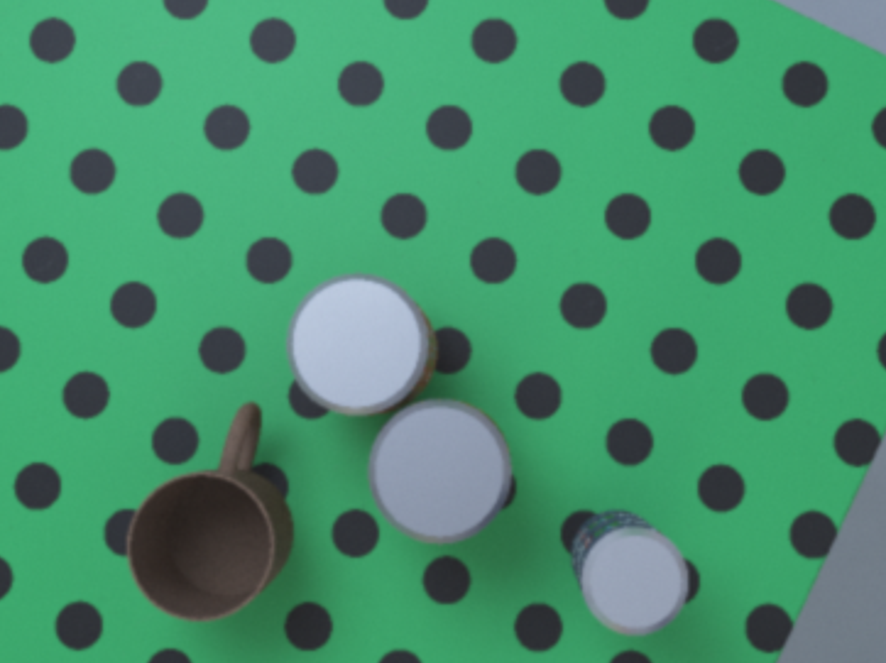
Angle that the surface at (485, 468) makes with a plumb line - 90°
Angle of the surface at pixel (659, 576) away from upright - 90°
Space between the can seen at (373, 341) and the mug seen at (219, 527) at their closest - 3 centimeters
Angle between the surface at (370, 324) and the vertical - 90°
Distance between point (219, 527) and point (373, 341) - 18 centimeters
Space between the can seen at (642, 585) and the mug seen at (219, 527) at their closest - 16 centimeters
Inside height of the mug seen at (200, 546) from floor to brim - 8 centimeters
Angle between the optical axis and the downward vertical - 4°
